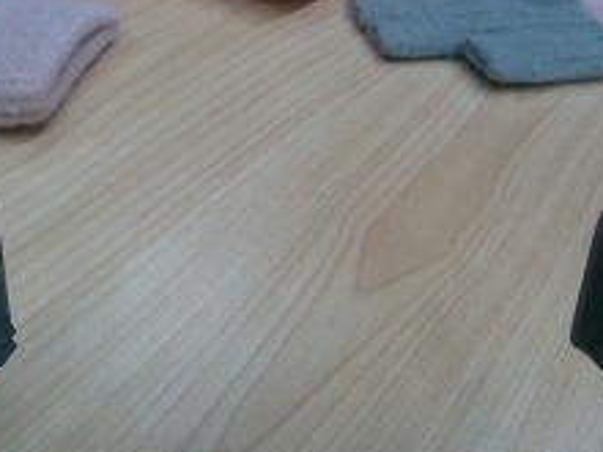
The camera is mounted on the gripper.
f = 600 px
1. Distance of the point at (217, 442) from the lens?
12.7 centimetres
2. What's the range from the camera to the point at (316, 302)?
15.8 centimetres
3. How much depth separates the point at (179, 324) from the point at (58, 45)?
5.1 centimetres
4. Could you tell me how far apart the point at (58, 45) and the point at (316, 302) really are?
12.7 centimetres
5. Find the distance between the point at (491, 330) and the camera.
16.0 centimetres
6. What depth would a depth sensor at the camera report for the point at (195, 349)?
14.2 centimetres
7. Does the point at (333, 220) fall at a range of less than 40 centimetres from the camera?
yep
